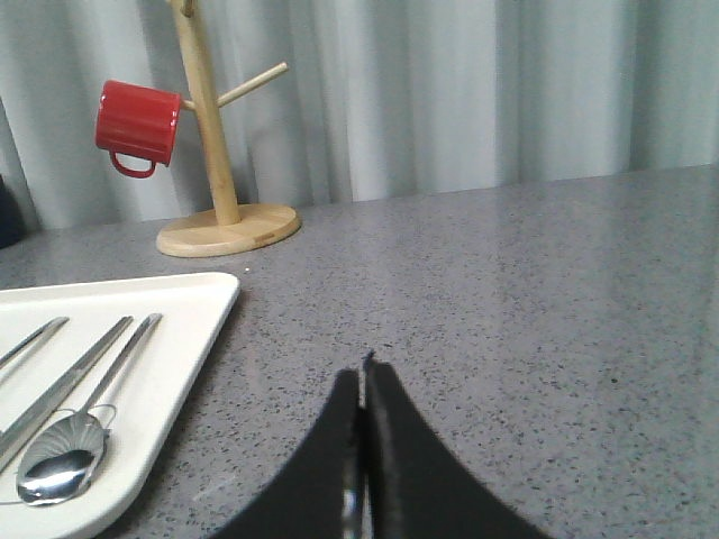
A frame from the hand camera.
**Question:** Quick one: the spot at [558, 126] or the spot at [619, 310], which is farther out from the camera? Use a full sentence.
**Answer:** Of the spot at [619, 310] and the spot at [558, 126], the one sitting further away is the spot at [558, 126].

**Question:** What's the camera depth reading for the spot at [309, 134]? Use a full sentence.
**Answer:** From where the picture was taken, the spot at [309, 134] is about 65.2 cm away.

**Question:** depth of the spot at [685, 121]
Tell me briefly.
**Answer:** The depth of the spot at [685, 121] is 64.2 cm.

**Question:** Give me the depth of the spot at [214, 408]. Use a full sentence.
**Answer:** From the lens, the spot at [214, 408] is about 29.9 cm away.

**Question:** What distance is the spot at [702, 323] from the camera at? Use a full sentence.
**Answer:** Seen from the camera, the spot at [702, 323] lies at a depth of 32.9 cm.

